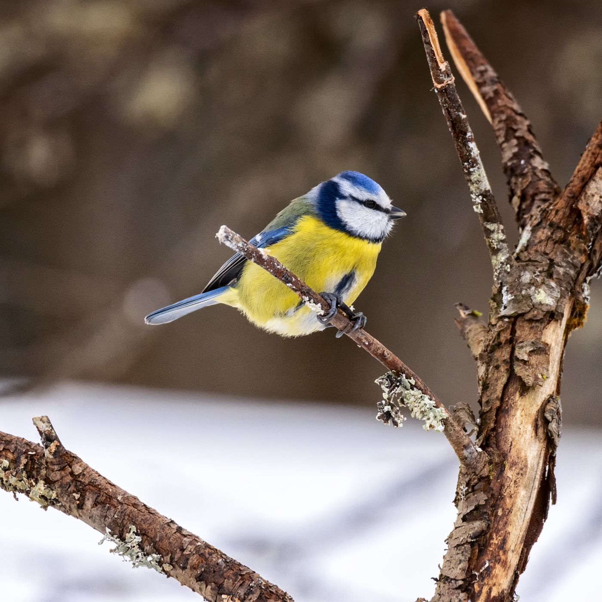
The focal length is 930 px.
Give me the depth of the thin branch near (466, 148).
0.357 meters

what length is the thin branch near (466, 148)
0.108 meters

